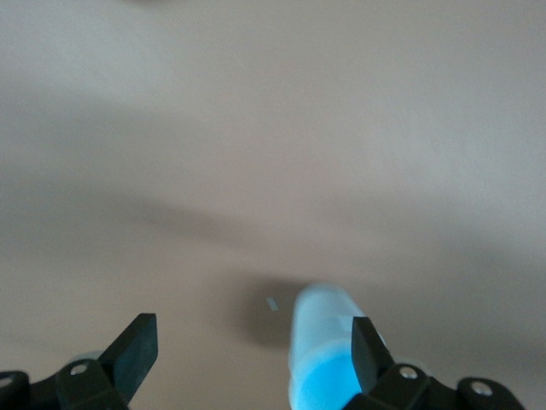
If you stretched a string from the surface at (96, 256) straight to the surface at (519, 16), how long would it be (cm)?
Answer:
~42.4 cm
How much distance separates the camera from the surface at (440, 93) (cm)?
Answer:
Maybe 28.2 cm.
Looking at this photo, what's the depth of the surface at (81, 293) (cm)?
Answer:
The depth is 32.4 cm.
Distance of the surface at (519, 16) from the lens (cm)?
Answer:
Looks like 26.8 cm.
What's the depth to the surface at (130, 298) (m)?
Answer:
I'd estimate 0.326 m.
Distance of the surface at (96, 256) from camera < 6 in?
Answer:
no
